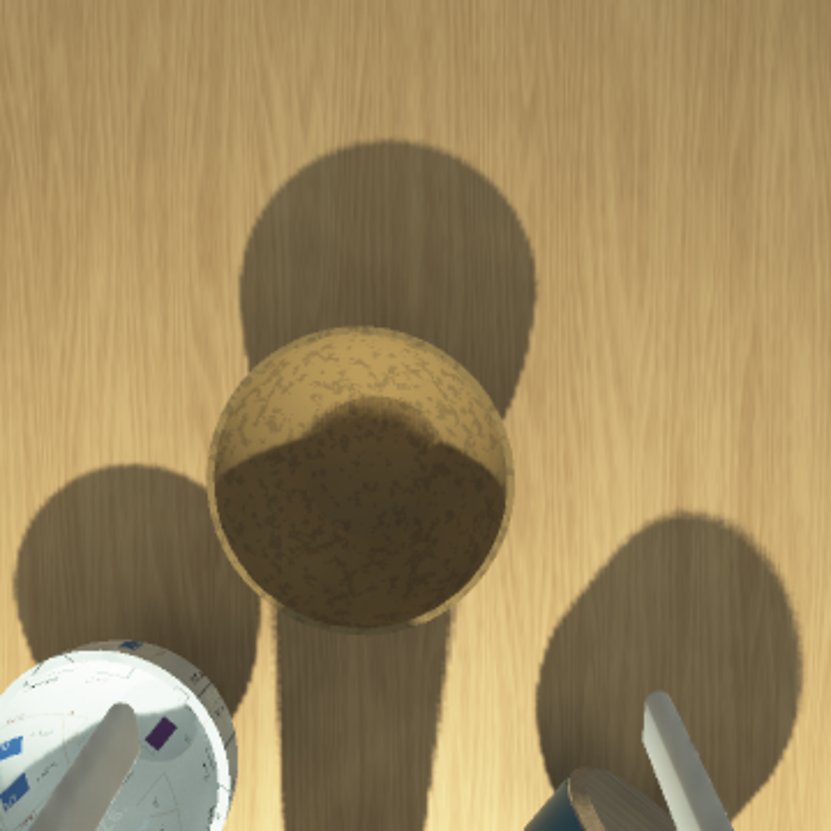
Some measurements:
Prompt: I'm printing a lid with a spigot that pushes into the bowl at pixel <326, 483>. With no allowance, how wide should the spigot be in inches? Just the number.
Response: 4

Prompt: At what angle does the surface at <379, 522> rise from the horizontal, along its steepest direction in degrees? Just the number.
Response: 0

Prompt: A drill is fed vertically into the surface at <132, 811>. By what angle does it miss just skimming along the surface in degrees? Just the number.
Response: 41

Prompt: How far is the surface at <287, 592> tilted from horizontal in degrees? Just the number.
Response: 79

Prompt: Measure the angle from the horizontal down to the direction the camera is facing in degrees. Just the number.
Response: 85

